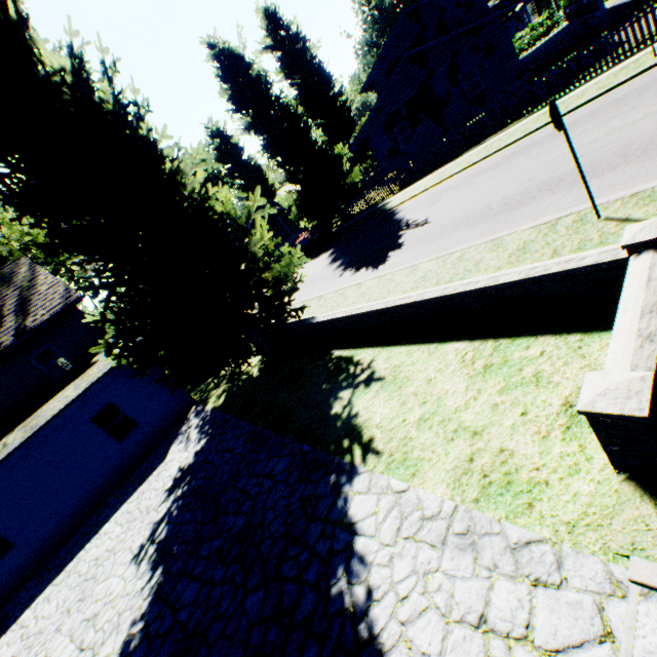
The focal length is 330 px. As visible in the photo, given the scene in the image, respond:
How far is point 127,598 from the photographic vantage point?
6.57 m

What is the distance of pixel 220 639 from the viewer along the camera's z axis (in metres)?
4.50

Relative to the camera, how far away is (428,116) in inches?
910

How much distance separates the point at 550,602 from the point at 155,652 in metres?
5.74

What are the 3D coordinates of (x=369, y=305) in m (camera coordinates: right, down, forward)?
(1.00, -0.57, 8.07)

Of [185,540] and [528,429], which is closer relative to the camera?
[528,429]

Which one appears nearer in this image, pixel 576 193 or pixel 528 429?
pixel 528 429

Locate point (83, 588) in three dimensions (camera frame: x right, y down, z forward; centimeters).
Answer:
(-601, 639, 806)

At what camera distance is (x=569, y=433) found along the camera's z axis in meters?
3.67

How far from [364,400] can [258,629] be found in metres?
3.78

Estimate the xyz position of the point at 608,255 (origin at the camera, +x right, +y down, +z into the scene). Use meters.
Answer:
(3.61, -0.95, 4.23)

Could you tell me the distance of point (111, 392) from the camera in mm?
13094

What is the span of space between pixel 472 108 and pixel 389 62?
512 inches

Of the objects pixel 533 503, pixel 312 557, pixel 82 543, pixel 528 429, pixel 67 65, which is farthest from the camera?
pixel 82 543

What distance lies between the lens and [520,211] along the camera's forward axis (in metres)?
8.71

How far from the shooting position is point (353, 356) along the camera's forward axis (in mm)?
8414

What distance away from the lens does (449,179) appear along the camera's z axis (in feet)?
55.3

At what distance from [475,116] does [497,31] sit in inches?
169

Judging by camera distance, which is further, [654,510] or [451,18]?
[451,18]

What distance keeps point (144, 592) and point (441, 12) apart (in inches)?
1544

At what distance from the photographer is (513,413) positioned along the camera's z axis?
14.1 ft

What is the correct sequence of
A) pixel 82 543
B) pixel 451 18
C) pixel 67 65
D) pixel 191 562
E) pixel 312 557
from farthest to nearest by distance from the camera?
pixel 451 18
pixel 82 543
pixel 67 65
pixel 191 562
pixel 312 557

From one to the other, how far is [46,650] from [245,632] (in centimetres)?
629
